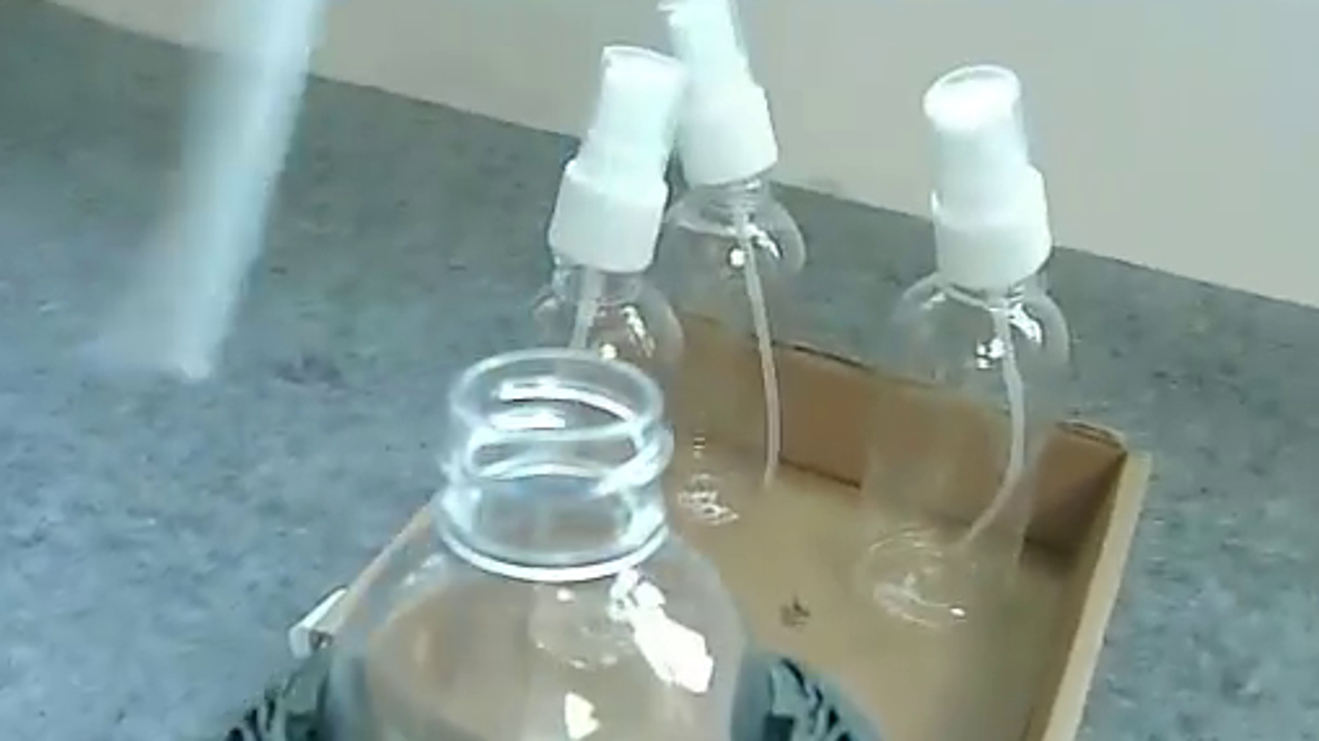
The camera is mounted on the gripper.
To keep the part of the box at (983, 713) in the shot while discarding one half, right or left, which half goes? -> left
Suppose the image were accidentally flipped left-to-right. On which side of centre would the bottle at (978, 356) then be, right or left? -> left
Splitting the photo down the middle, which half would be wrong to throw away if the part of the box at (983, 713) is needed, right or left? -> right
